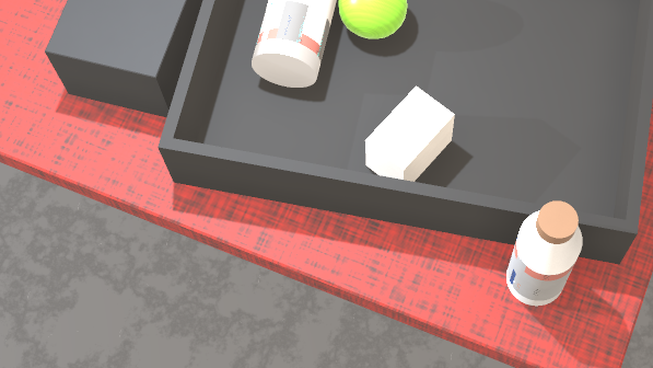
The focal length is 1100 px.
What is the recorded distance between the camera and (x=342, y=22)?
104.7 cm

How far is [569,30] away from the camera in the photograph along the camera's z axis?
40.63 inches

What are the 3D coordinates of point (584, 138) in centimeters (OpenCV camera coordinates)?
(23.4, -4.1, 98.7)

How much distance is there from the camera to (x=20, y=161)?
3.319 feet

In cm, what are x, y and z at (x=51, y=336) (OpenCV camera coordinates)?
(-43.3, 24.1, 175.9)

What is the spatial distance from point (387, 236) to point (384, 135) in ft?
0.298

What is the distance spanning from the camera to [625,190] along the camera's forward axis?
91.3 centimetres

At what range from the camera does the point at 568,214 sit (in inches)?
32.08

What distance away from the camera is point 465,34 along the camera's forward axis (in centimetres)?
103.6

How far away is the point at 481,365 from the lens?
5.591ft

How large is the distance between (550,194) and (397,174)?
140 mm

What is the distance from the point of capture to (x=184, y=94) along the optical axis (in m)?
0.943

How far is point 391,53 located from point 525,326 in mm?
287

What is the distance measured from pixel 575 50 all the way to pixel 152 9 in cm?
39.1

